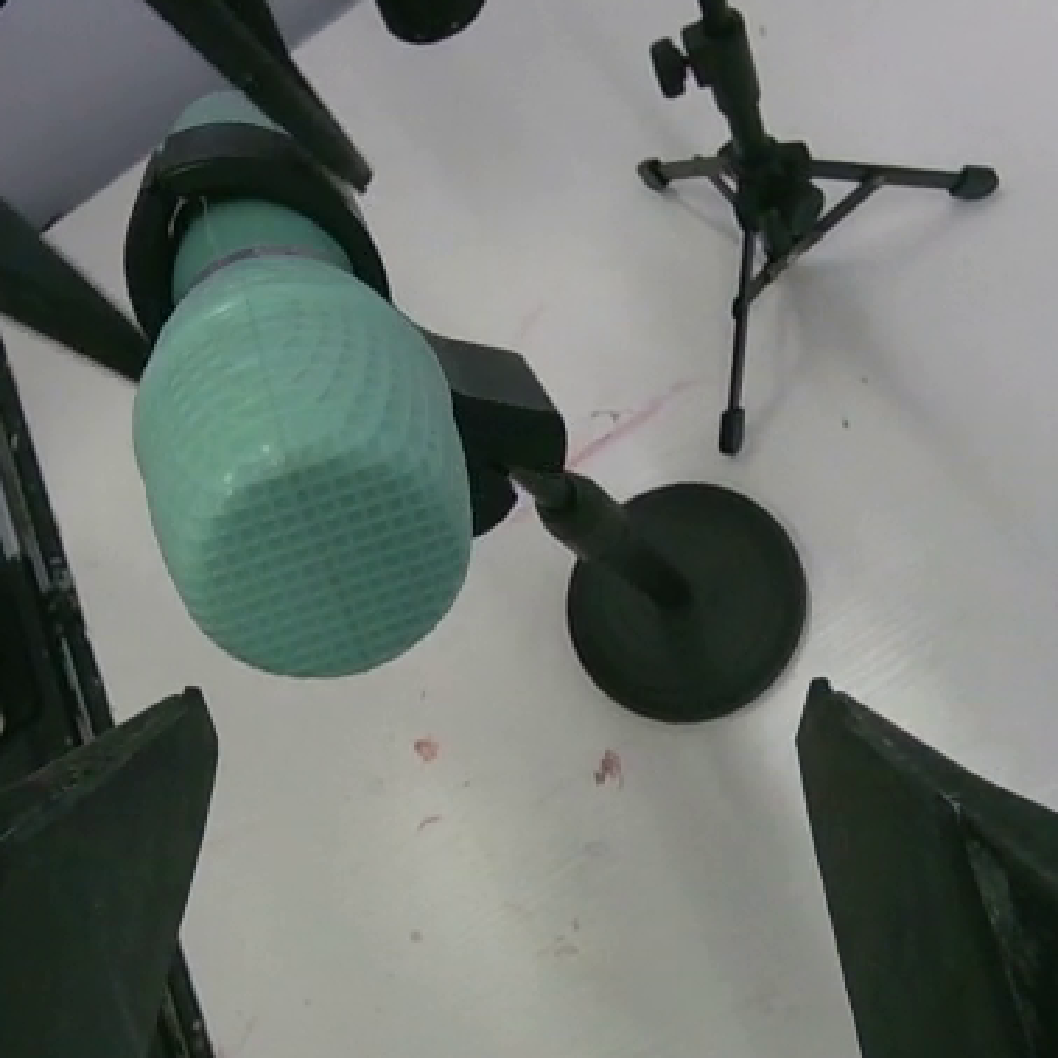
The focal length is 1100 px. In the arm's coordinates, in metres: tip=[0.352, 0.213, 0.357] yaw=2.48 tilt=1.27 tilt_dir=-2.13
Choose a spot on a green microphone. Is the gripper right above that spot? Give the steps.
Green microphone: pixel (298, 449)
Spot straight below the gripper: (803, 914)
Gap right in the image ≈ -0.016 m
Gap up in the image ≈ 0.028 m
Image right, in the arm's axes = (cos(yaw), sin(yaw)) = (cos(2.48), sin(2.48)) = (-0.789, 0.614)
Image up, in the arm's axes = (-sin(yaw), cos(yaw)) = (-0.614, -0.789)
Move = gap right × image right + gap up × image up = -0.016 × (-0.789, 0.614) + 0.028 × (-0.614, -0.789) = (-0.005, -0.032) m
Goal = tip + move = (0.352, 0.213) + (-0.005, -0.032) = (0.347, 0.181) m
Distance to move = √((-0.005)² + (-0.032)²) = 0.032 m
Lined up (within 0.02 m)? 0.032 ≥ 0.02, so no
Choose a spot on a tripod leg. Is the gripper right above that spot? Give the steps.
Tripod leg: pixel (731, 421)
Spot straight below the gripper: (803, 914)
Gap right in the image ≈ -0.010 m
Gap up in the image ≈ 0.221 m
Image right, in the arm's axes = (cos(yaw), sin(yaw)) = (cos(2.48), sin(2.48)) = (-0.789, 0.614)
Image up, in the arm's axes = (-sin(yaw), cos(yaw)) = (-0.614, -0.789)
Move = gap right × image right + gap up × image up = -0.010 × (-0.789, 0.614) + 0.221 × (-0.614, -0.789) = (-0.128, -0.181) m
Goal = tip + move = (0.352, 0.213) + (-0.128, -0.181) = (0.224, 0.032) m
Distance to move = √((-0.128)² + (-0.181)²) = 0.222 m
Lined up (within 0.02 m)? 0.222 ≥ 0.02, so no
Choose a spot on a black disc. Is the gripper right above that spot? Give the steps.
Black disc: pixel (695, 664)
Spot straight below the gripper: (803, 914)
Gap right in the image ≈ -0.036 m
Gap up in the image ≈ 0.108 m
Image right, in the arm's axes = (cos(yaw), sin(yaw)) = (cos(2.48), sin(2.48)) = (-0.789, 0.614)
Image up, in the arm's axes = (-sin(yaw), cos(yaw)) = (-0.614, -0.789)
Move = gap right × image right + gap up × image up = -0.036 × (-0.789, 0.614) + 0.108 × (-0.614, -0.789) = (-0.038, -0.107) m
Goal = tip + move = (0.352, 0.213) + (-0.038, -0.107) = (0.314, 0.106) m
Distance to move = √((-0.038)² + (-0.107)²) = 0.114 m
Lined up (within 0.02 m)? 0.114 ≥ 0.02, so no
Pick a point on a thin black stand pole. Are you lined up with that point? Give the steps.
Thin black stand pole: pixel (762, 174)
Spot straight below the gripper: (803, 914)
Gap right in the image ≈ 0.023 m, ignoring height (the point only appears left of the landing spot because of the viewpoint)
Gap up in the image ≈ 0.296 m
Image right, in the arm's axes = (cos(yaw), sin(yaw)) = (cos(2.48), sin(2.48)) = (-0.789, 0.614)
Image up, in the arm's axes = (-sin(yaw), cos(yaw)) = (-0.614, -0.789)
Move = gap right × image right + gap up × image up = 0.023 × (-0.789, 0.614) + 0.296 × (-0.614, -0.789) = (-0.200, -0.219) m
Goal = tip + move = (0.352, 0.213) + (-0.200, -0.219) = (0.152, -0.006) m
Distance to move = √((-0.200)² + (-0.219)²) = 0.297 m
Lined up (within 0.02 m)? 0.297 ≥ 0.02, so no
